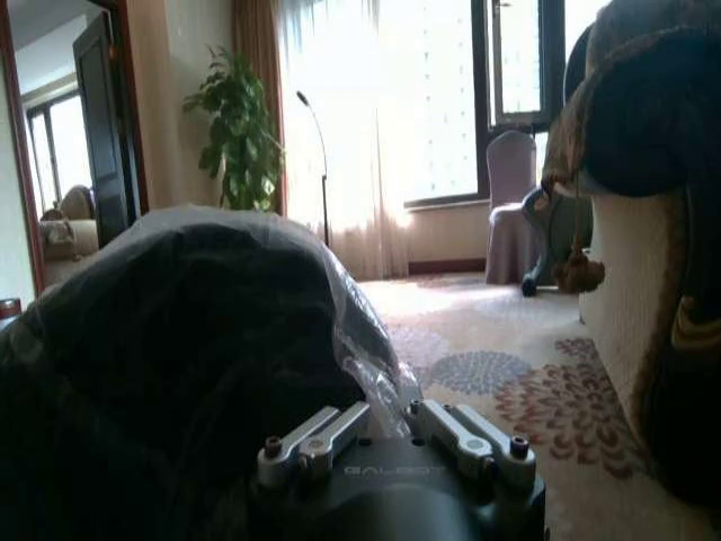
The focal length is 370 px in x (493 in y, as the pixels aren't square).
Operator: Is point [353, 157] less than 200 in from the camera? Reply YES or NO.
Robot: YES.
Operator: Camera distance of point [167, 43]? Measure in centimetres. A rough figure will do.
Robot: Approximately 311 cm.
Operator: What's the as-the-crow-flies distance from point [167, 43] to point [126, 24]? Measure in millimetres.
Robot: Approximately 458 mm.
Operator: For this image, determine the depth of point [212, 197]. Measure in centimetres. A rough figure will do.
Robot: Approximately 337 cm.
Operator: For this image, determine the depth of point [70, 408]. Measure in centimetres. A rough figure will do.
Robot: Approximately 19 cm.
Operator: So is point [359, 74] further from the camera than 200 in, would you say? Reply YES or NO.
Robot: NO.
